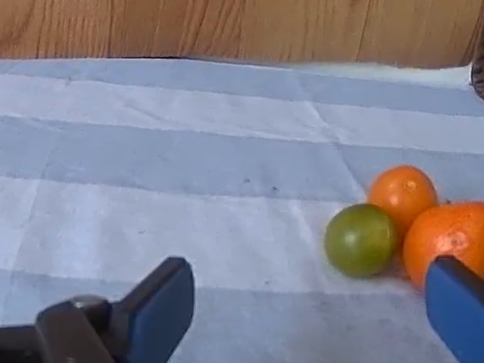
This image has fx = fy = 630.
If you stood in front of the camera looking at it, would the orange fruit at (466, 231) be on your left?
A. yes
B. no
A.
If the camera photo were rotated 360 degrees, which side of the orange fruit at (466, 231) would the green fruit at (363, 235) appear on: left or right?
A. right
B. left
B.
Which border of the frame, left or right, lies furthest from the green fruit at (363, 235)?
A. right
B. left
B.
